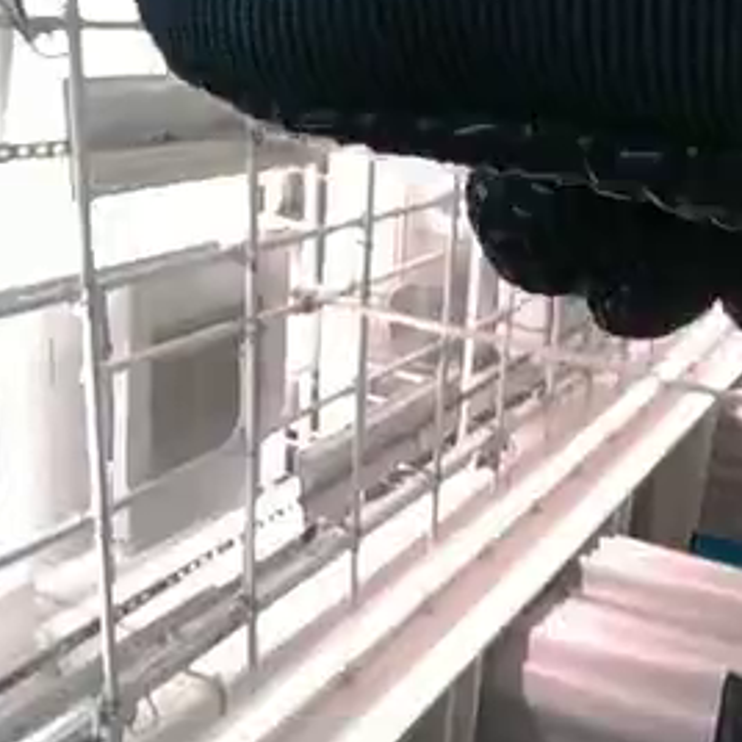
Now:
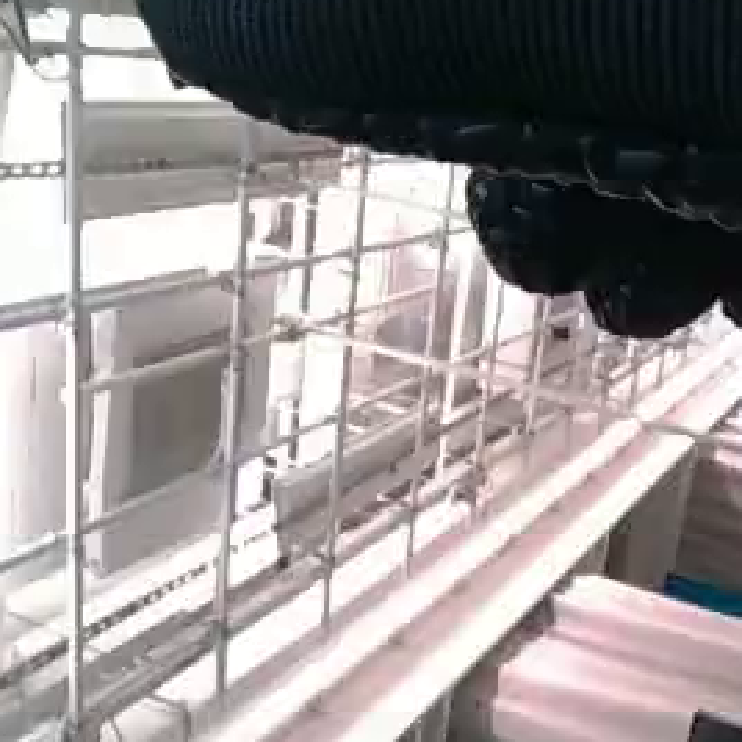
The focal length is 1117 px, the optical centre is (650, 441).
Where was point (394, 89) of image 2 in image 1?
on the gripper
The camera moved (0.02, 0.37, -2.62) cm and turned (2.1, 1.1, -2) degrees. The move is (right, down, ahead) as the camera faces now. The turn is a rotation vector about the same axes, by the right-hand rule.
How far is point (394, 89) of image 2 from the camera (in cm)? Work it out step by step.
Same point in image 1: it moves with the camera, so can't triangulate
Depth ≈ 7.2 cm
